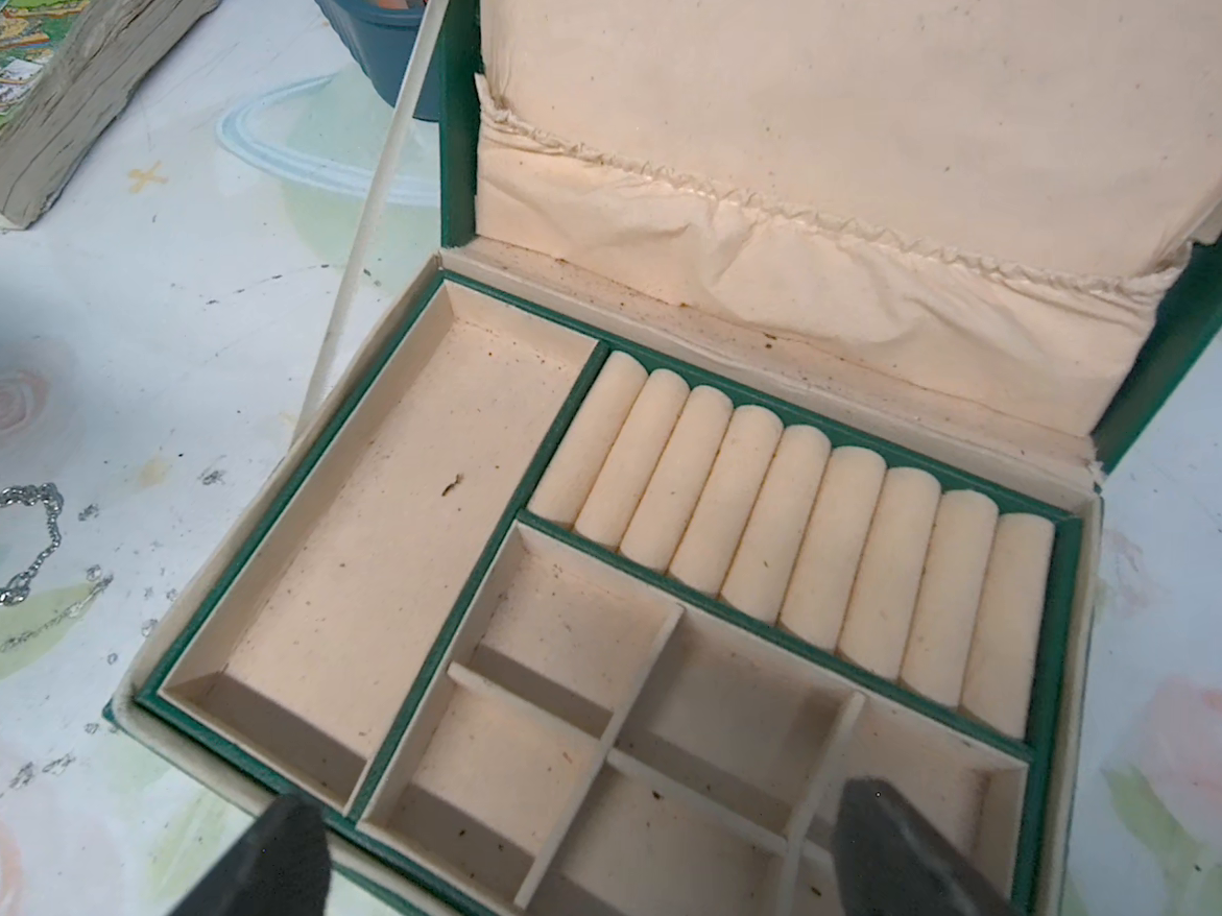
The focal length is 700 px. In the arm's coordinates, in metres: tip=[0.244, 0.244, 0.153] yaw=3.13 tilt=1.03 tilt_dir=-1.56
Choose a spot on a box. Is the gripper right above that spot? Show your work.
Box: pixel (849, 162)
Where the gripper would land: (585, 852)
Offset right in the image ≈ 0.084 m
Offset up in the image ≈ 0.168 m
Image right, in the arm's axes = (cos(yaw), sin(yaw)) = (cos(3.13), sin(3.13)) = (-1.000, 0.012)
Image up, in the arm's axes = (-sin(yaw), cos(yaw)) = (-0.012, -1.000)
Move = offset right × image right + offset up × image up = 0.084 × (-1.000, 0.012) + 0.168 × (-0.012, -1.000) = (-0.086, -0.167) m
New position = tip + move = (0.244, 0.244) + (-0.086, -0.167) = (0.158, 0.077) m
Distance to move = √((-0.086)² + (-0.167)²) = 0.188 m
Lined up (within 0.02 m)? 0.188 ≥ 0.02, so no
